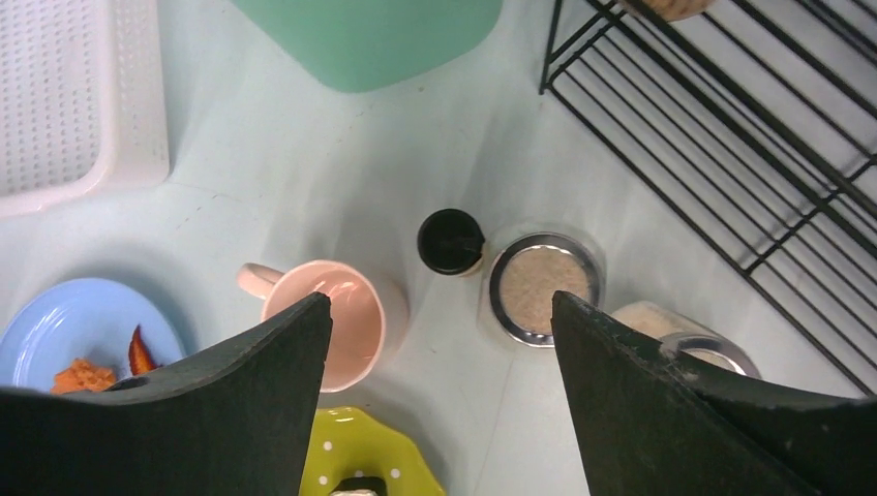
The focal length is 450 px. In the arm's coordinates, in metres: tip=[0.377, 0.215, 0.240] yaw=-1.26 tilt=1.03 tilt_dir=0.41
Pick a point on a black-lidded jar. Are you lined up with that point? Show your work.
Black-lidded jar: at (449, 235)
Spot straight below the gripper: (485, 306)
Error right in the image ≈ -0.015 m
Error up in the image ≈ 0.043 m
Image right, in the arm's axes = (cos(yaw), sin(yaw)) = (cos(-1.26), sin(-1.26)) = (0.306, -0.952)
Image up, in the arm's axes = (-sin(yaw), cos(yaw)) = (0.952, 0.306)
Move = error right · image right + error up · image up = -0.015 · (0.306, -0.952) + 0.043 · (0.952, 0.306) = (0.036, 0.027) m
Target = tip + move = (0.377, 0.215) + (0.036, 0.027) = (0.413, 0.242) m
Distance to move = √(0.036² + 0.027²) = 0.045 m
Lined up (within 0.02 m)? 0.045 ≥ 0.02, so no
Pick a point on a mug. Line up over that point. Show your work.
Mug: at (366, 315)
Spot straight below the gripper: (485, 306)
Error right in the image ≈ -0.084 m
Error up in the image ≈ -0.008 m
Image right, in the arm's axes = (cos(yaw), sin(yaw)) = (cos(-1.26), sin(-1.26)) = (0.306, -0.952)
Image up, in the arm's axes = (-sin(yaw), cos(yaw)) = (0.952, 0.306)
Move = error right · image right + error up · image up = -0.084 · (0.306, -0.952) + (-0.008) · (0.952, 0.306) = (-0.033, 0.078) m
Target = tip + move = (0.377, 0.215) + (-0.033, 0.078) = (0.344, 0.293) m
Distance to move = √((-0.033)² + 0.078²) = 0.085 m
Already lined up (within 0.02 m)? 0.085 ≥ 0.02, so no
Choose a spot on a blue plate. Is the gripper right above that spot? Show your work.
Blue plate: at (81, 319)
Spot straight below the gripper: (485, 306)
Error right in the image ≈ -0.375 m
Error up in the image ≈ -0.014 m
Image right, in the arm's axes = (cos(yaw), sin(yaw)) = (cos(-1.26), sin(-1.26)) = (0.306, -0.952)
Image up, in the arm's axes = (-sin(yaw), cos(yaw)) = (0.952, 0.306)
Move = error right · image right + error up · image up = -0.375 · (0.306, -0.952) + (-0.014) · (0.952, 0.306) = (-0.128, 0.353) m
Target = tip + move = (0.377, 0.215) + (-0.128, 0.353) = (0.249, 0.568) m
Distance to move = √((-0.128)² + 0.353²) = 0.375 m
Lined up (within 0.02 m)? 0.375 ≥ 0.02, so no
